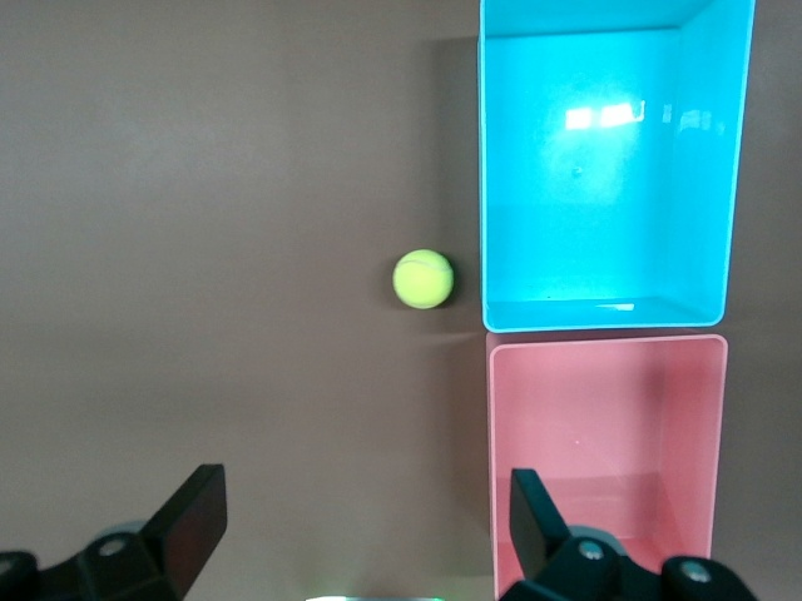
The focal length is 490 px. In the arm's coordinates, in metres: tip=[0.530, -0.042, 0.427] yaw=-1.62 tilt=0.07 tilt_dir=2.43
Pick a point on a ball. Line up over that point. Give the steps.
Ball: pixel (424, 279)
Going straight down, the gripper lands at: (406, 297)
Error right in the picture ~ 0.020 m
Error up in the picture ~ 0.020 m
Picture right, in the arm's axes = (cos(yaw), sin(yaw)) = (cos(-1.62), sin(-1.62)) = (-0.049, -0.999)
Picture up, in the arm's axes = (-sin(yaw), cos(yaw)) = (0.999, -0.049)
Move = error right * picture right + error up * picture up = 0.020 * (-0.049, -0.999) + 0.020 * (0.999, -0.049) = (0.019, -0.021) m
New position = tip + move = (0.530, -0.042) + (0.019, -0.021) = (0.549, -0.063) m
Length of the move = sqrt(0.019**2 + (-0.021)**2) = 0.028 m
Lined up already (within 0.02 m)? 0.028 >= 0.02, so no
